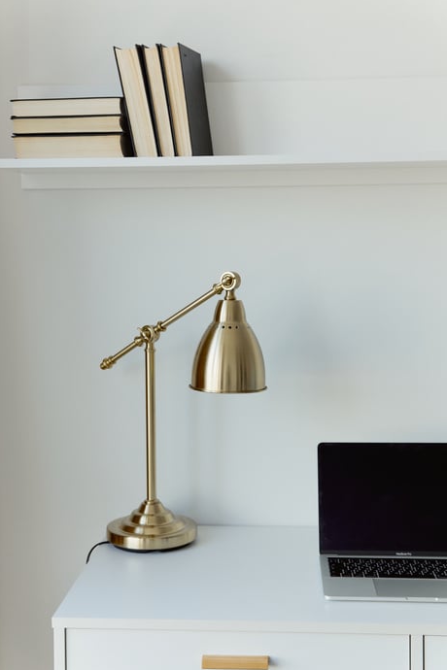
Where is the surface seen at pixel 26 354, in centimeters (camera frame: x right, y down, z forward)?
(-43, 4, 180)

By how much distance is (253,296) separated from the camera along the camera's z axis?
1.75 metres

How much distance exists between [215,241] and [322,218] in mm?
229

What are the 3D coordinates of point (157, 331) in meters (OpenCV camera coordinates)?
(-0.13, -0.01, 1.64)

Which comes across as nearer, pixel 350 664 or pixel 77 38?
pixel 350 664

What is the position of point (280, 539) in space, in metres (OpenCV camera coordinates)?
(0.12, 0.42, 1.70)

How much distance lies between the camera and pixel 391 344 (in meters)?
1.74

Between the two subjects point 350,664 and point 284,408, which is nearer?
point 350,664

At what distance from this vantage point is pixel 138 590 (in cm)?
143

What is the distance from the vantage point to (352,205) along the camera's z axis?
5.65 ft

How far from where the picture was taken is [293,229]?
1.74 metres

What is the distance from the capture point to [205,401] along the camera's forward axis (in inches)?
70.2

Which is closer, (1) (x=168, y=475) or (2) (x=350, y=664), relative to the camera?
(2) (x=350, y=664)

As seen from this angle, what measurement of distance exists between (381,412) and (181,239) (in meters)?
0.56

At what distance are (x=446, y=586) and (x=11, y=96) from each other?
4.26ft

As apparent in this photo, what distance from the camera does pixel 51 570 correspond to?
5.98 feet

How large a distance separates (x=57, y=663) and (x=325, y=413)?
2.41 feet

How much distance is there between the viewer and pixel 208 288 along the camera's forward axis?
176 centimetres

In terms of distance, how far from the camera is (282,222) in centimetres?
174

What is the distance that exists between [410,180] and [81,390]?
826mm

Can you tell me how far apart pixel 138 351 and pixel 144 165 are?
0.43 metres
